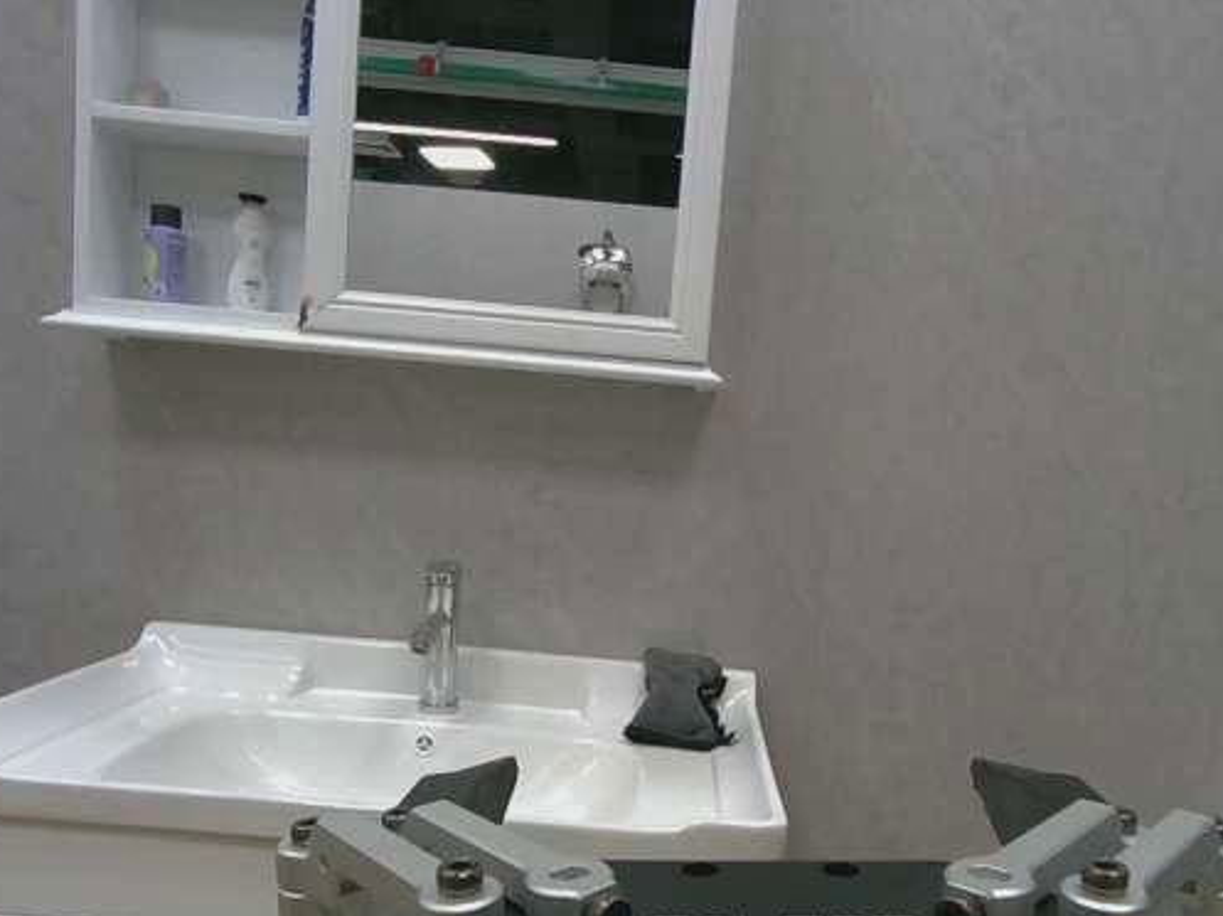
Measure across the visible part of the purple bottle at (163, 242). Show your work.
Actual span ~ 11.3 cm
Edges: (163, 205), (163, 299)
Apparent span = 299 - 205 = 94 px
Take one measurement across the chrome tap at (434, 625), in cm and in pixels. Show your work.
Actual span ~ 19.0 cm
Edges: (431, 710), (437, 563)
Apparent span = sqrt((437 - 431)**2 + (710 - 563)**2) = 147 px
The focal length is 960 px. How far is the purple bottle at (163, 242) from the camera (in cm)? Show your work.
Distance = focal length * actual span / apparent span = 960 * 11.3 / 94 = 115.4 cm
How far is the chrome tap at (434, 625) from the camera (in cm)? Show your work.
Distance = focal length * actual span / apparent span = 960 * 19.0 / 147 = 124.1 cm
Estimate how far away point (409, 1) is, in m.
1.080
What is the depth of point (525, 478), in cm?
123.9
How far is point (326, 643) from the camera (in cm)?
123.5
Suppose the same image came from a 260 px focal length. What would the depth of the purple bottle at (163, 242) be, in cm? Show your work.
Distance = focal length * actual span / apparent span = 260 * 11.3 / 94 = 31.3 cm
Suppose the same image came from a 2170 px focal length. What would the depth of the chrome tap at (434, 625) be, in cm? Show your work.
Distance = focal length * actual span / apparent span = 2170 * 19.0 / 147 = 280.5 cm
